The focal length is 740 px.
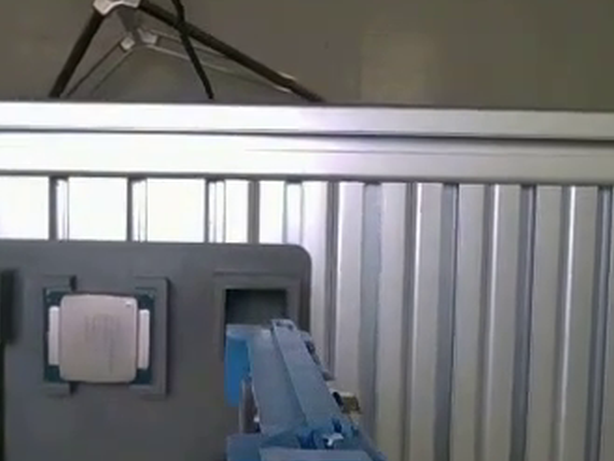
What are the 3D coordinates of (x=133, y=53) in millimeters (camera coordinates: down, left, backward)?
(-280, 276, -1172)

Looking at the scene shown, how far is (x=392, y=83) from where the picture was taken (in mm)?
1242

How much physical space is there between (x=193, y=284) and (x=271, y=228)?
0.164ft

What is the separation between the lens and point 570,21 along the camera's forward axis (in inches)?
50.37

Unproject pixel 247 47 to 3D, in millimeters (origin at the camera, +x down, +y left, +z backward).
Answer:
(-296, 99, -1220)

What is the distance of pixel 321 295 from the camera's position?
1.258 ft

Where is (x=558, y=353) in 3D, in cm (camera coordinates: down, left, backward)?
(6.6, -13.3, -40.0)

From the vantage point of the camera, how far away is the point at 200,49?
1195 millimetres

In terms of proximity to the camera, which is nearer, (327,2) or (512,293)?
(512,293)

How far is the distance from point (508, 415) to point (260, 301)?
0.477 ft

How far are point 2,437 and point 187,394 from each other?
95 millimetres

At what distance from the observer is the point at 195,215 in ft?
1.241

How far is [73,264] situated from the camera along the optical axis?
0.361 m

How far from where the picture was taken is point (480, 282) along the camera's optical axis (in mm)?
395

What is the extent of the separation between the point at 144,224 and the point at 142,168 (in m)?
0.029

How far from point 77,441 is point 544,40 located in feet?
3.689

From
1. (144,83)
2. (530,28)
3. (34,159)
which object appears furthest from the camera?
(530,28)

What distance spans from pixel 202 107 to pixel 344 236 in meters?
0.098

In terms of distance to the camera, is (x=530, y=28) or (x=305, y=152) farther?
(x=530, y=28)

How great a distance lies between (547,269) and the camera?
400mm

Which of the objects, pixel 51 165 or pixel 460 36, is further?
pixel 460 36

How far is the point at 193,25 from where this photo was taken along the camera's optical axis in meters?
1.214

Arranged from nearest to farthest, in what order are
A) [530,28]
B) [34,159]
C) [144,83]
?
[34,159] → [144,83] → [530,28]
